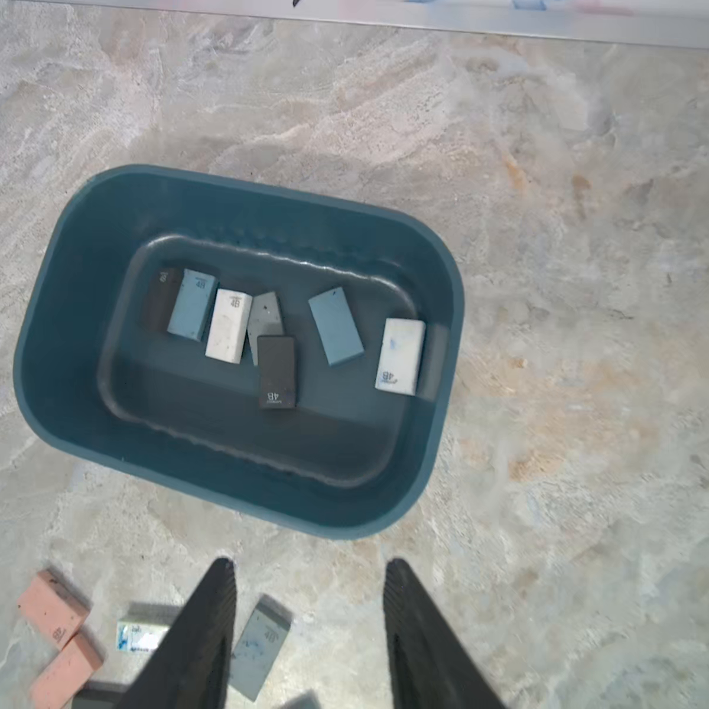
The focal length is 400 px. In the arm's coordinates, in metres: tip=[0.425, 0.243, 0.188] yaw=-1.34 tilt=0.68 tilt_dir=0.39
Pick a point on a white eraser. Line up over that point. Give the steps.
White eraser: at (400, 355)
Spot straight below the gripper: (344, 503)
Offset right in the image ≈ 0.036 m
Offset up in the image ≈ 0.083 m
Image right, in the arm's axes = (cos(yaw), sin(yaw)) = (cos(-1.34), sin(-1.34)) = (0.229, -0.973)
Image up, in the arm's axes = (-sin(yaw), cos(yaw)) = (0.973, 0.229)
Move = offset right × image right + offset up × image up = 0.036 × (0.229, -0.973) + 0.083 × (0.973, 0.229) = (0.089, -0.016) m
Target = tip + move = (0.425, 0.243) + (0.089, -0.016) = (0.514, 0.227) m
Distance to move = √(0.089² + (-0.016)²) = 0.090 m
Lined up already (within 0.02 m)? 0.090 ≥ 0.02, so no
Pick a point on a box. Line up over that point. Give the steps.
Box: at (60, 368)
Spot straight below the gripper: (344, 503)
Offset right in the image ≈ -0.182 m
Offset up in the image ≈ 0.075 m
Image right, in the arm's axes = (cos(yaw), sin(yaw)) = (cos(-1.34), sin(-1.34)) = (0.229, -0.973)
Image up, in the arm's axes = (-sin(yaw), cos(yaw)) = (0.973, 0.229)
Move = offset right × image right + offset up × image up = -0.182 × (0.229, -0.973) + 0.075 × (0.973, 0.229) = (0.031, 0.194) m
Target = tip + move = (0.425, 0.243) + (0.031, 0.194) = (0.456, 0.437) m
Distance to move = √(0.031² + 0.194²) = 0.196 m
Lined up already (within 0.02 m)? 0.196 ≥ 0.02, so no
